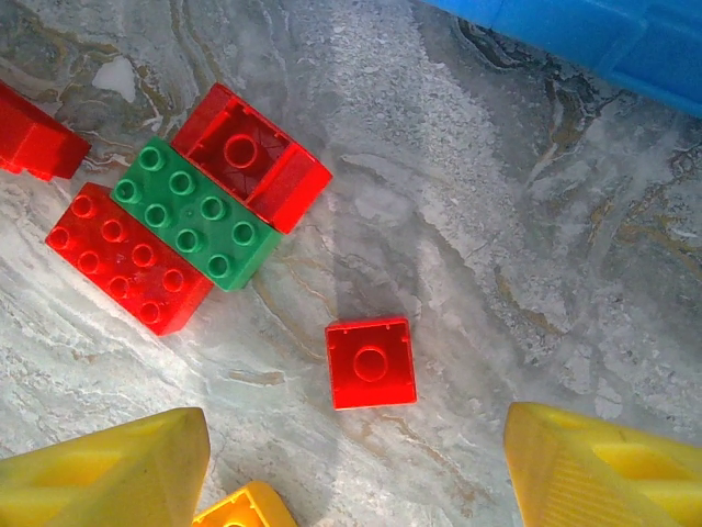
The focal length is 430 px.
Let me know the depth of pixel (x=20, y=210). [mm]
196 mm

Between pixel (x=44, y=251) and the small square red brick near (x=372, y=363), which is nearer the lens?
The small square red brick near (x=372, y=363)

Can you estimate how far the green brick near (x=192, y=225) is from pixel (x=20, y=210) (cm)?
9.4 cm

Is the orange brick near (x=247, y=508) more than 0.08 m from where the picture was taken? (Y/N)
Y

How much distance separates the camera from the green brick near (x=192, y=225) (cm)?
17.0 cm

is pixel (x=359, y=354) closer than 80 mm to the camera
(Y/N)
N

